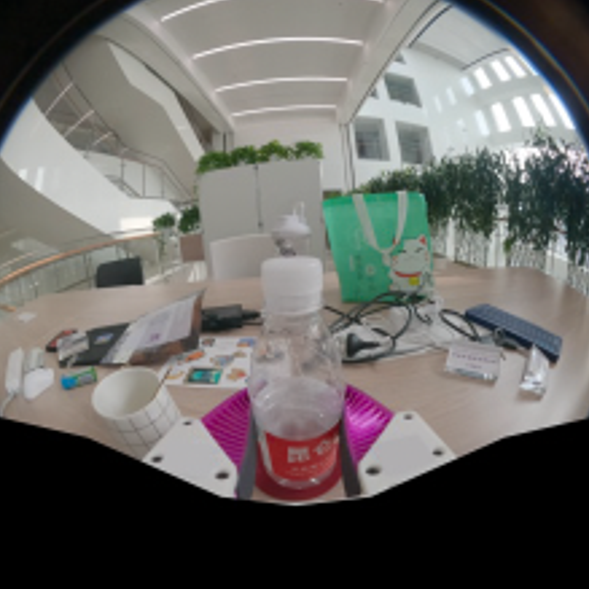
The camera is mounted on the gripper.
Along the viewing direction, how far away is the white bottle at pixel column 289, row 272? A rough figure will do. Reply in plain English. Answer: Around 4 inches.
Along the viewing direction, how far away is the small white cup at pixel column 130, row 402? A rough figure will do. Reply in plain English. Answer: Around 7 inches.
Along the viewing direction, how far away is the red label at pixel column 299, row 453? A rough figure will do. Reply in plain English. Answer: Around 4 inches.
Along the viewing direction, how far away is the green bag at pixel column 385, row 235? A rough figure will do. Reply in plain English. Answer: Around 19 inches.
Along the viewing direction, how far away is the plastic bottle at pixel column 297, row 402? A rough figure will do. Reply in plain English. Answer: Around 4 inches.
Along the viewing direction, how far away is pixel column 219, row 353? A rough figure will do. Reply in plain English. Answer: Around 14 inches.
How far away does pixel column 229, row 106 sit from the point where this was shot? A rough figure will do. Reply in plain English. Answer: That's 203 inches.
